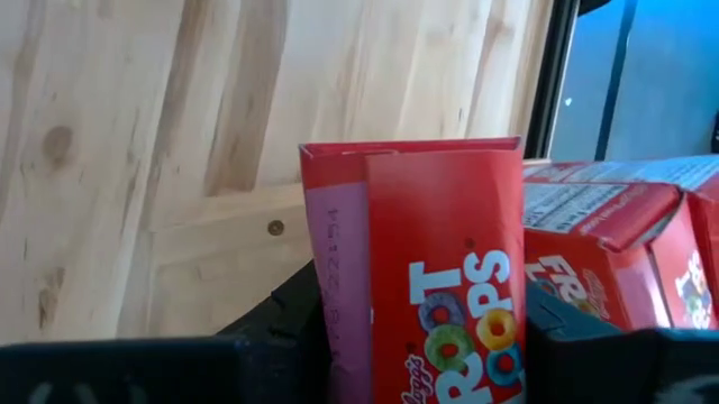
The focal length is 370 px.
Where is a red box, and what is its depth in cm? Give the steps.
Pixel: (416, 201)
Opposite edges: (318, 275), (521, 270)
Apparent span = sqrt((521 - 318)^2 + (275 - 270)^2) = 203 px
Actual span: about 3.7 cm
Distance from the camera = focal length * actual span / apparent span = 370 * 3.7 / 203 = 6.7 cm
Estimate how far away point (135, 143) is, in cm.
30.6
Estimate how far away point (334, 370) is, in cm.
7.0
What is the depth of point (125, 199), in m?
0.307
